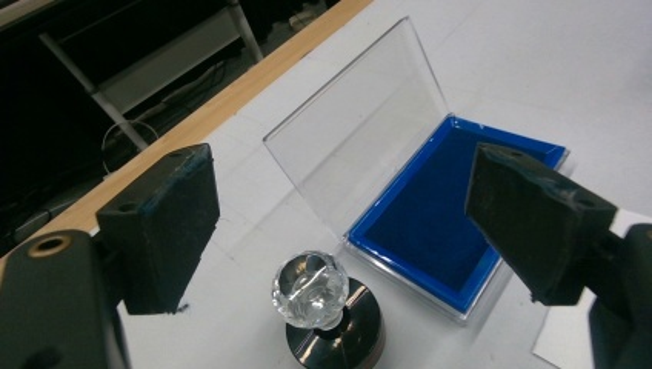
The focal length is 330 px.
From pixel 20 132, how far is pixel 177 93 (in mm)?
709

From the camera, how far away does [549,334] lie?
167 millimetres

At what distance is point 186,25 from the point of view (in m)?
1.539

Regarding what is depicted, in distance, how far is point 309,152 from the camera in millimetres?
202

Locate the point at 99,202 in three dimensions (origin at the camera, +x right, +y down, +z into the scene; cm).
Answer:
(-25.2, 1.9, 36.7)

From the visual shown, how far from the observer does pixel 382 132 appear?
0.235 m

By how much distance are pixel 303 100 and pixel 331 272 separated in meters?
0.255

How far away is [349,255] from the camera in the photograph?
22.7 centimetres

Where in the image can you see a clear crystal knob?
(311, 289)

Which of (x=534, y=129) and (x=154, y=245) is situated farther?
(x=534, y=129)

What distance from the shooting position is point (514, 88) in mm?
289

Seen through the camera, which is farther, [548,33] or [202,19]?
[202,19]

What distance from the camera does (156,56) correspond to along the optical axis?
149.6 cm

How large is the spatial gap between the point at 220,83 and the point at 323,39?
5.091 feet

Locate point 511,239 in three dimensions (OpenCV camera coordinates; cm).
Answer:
(4.9, 1.4, 8.8)

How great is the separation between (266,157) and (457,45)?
0.771ft

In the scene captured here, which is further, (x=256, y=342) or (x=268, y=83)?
(x=268, y=83)

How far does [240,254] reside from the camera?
25.1cm
